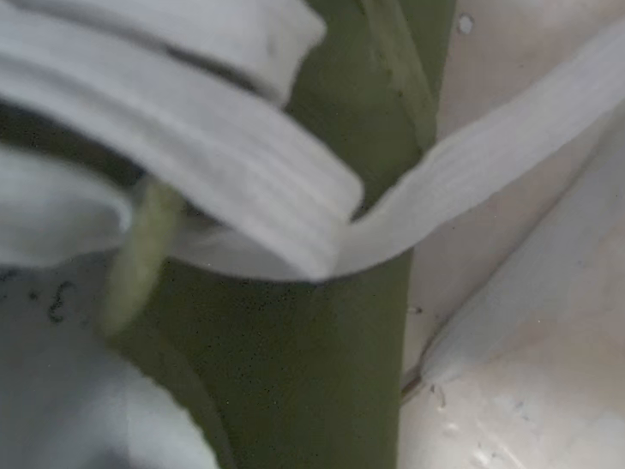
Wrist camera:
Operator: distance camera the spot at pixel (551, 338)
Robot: 13.1 centimeters
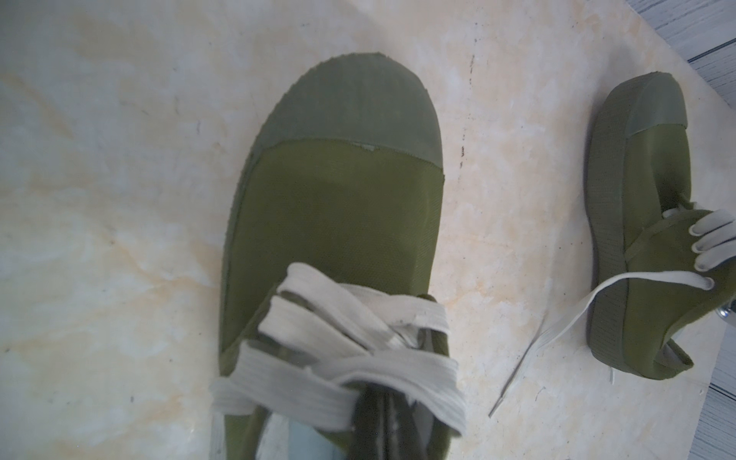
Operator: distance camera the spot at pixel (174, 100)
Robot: 11.0 centimeters
